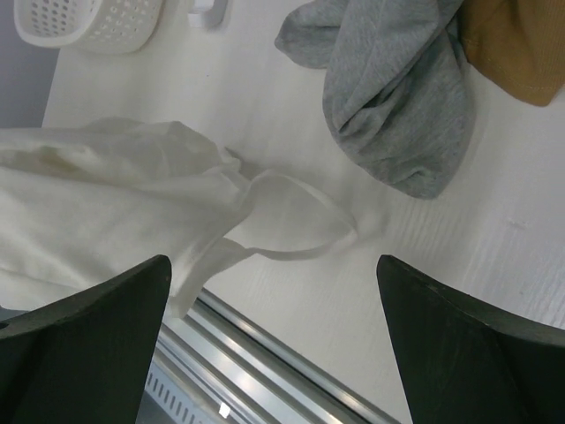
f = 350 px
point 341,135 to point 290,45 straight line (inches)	4.5
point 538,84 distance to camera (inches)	8.6
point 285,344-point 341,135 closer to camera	point 341,135
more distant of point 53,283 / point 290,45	point 290,45
